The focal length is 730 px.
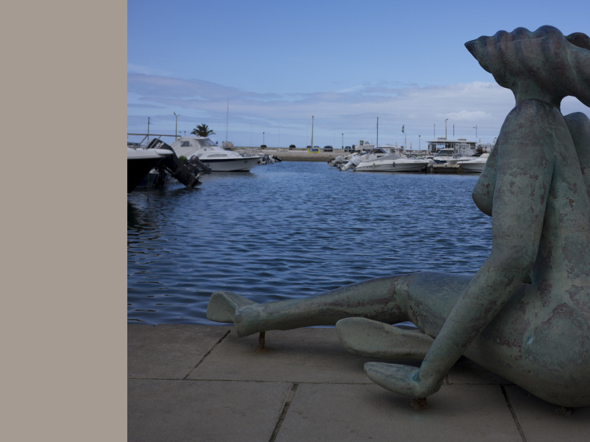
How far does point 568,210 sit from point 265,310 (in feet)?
6.57

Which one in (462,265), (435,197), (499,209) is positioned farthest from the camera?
(435,197)

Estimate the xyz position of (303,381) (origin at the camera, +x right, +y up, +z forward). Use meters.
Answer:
(0.05, -0.84, 3.98)

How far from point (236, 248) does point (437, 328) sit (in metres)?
10.1

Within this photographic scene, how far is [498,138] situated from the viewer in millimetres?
3338

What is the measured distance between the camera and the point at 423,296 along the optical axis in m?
3.93

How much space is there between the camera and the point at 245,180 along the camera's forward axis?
152 ft

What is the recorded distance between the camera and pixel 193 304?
332 inches

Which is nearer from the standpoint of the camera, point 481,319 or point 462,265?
point 481,319

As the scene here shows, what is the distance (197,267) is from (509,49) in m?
8.80

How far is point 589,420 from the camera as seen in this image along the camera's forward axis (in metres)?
3.28

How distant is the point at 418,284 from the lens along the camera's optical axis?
4.02 m

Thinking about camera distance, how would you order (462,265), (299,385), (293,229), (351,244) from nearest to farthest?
1. (299,385)
2. (462,265)
3. (351,244)
4. (293,229)

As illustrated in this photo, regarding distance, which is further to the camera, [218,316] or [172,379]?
[218,316]

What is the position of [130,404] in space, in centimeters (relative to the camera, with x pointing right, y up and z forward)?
(-76, -86, 373)

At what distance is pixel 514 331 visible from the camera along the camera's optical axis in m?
3.32

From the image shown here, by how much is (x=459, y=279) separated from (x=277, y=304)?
3.92 ft

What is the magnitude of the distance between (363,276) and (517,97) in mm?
6503

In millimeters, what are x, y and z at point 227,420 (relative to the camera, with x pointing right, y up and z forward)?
(-287, -885, 3449)

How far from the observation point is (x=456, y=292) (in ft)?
12.4

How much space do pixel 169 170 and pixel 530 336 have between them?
3519 centimetres

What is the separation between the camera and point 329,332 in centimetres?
511

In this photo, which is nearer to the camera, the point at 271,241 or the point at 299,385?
the point at 299,385
